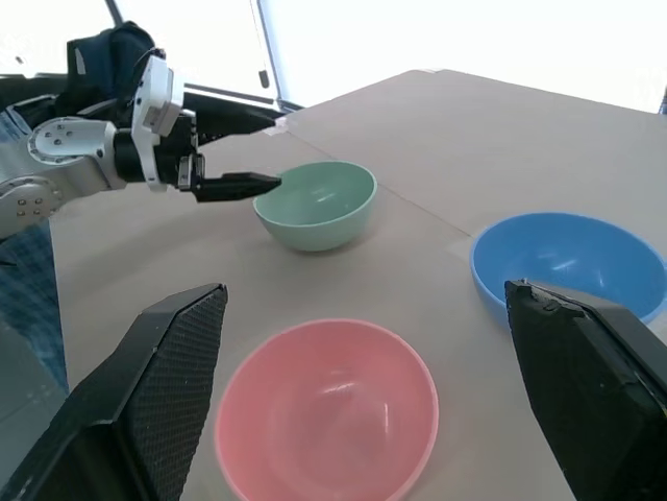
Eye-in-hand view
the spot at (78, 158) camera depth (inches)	13.4
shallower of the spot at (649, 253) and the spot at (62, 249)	spot at (649, 253)
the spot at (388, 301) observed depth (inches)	14.4
